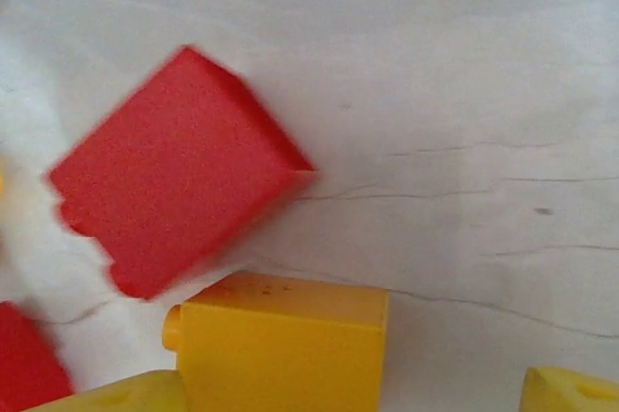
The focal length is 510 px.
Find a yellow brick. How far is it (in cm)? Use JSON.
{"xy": [280, 378], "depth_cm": 9.0}
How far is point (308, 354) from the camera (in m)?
0.09
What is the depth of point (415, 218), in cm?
12.0
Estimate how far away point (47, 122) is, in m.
0.13
